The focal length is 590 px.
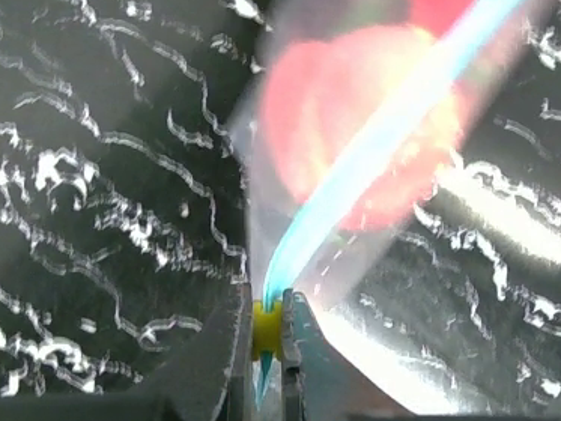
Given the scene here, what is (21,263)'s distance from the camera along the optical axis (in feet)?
1.307

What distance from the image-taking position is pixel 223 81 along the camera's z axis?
17.38 inches

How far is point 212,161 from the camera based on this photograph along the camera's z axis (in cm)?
42.7

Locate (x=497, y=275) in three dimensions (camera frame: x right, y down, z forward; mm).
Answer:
(158, 48, 427)

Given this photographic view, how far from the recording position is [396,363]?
1.331ft

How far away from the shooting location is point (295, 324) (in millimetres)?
123

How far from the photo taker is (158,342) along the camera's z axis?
0.395 metres

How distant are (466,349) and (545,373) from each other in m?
0.060

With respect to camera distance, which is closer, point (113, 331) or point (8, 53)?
point (113, 331)

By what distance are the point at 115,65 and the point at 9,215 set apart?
133mm

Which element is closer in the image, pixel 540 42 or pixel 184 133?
pixel 184 133

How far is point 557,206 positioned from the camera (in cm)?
44.3

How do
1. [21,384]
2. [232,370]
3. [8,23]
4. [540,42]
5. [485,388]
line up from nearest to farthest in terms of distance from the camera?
[232,370] < [21,384] < [485,388] < [8,23] < [540,42]

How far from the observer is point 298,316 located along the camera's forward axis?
0.422ft

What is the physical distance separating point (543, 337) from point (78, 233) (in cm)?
33.9

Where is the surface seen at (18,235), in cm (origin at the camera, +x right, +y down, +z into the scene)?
(-18.1, 1.7, 40.2)

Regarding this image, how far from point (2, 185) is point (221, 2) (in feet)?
0.697
